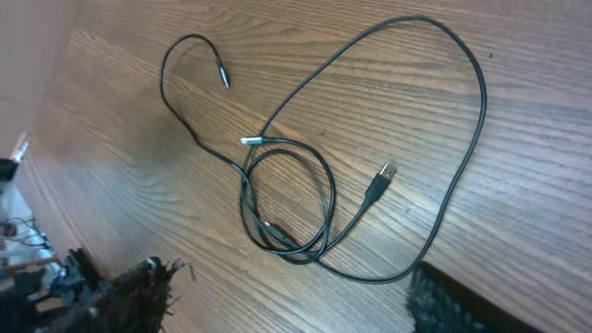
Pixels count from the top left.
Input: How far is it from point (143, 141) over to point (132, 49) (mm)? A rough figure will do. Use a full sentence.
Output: The distance from point (143, 141) to point (132, 49) is 203mm.
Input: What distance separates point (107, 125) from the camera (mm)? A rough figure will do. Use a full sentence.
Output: Point (107, 125) appears at a camera distance of 579mm.
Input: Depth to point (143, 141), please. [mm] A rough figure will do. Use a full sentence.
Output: From where the picture was taken, point (143, 141) is about 509mm away.
